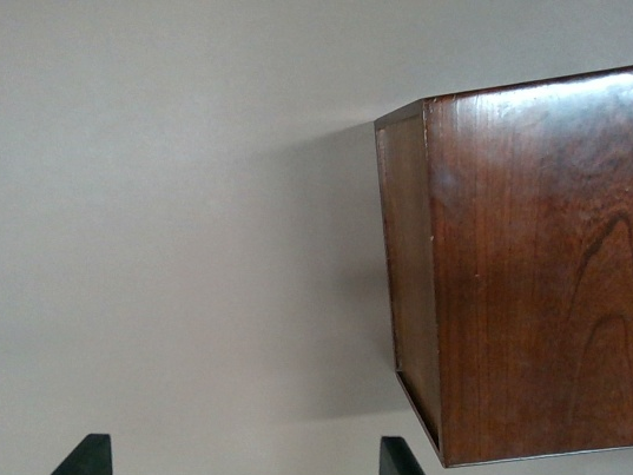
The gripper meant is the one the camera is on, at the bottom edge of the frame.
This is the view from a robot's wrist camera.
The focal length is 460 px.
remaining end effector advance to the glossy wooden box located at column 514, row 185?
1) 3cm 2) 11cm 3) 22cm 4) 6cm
3

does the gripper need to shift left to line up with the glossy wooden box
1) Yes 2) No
2

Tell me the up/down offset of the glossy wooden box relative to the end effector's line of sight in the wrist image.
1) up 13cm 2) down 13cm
1

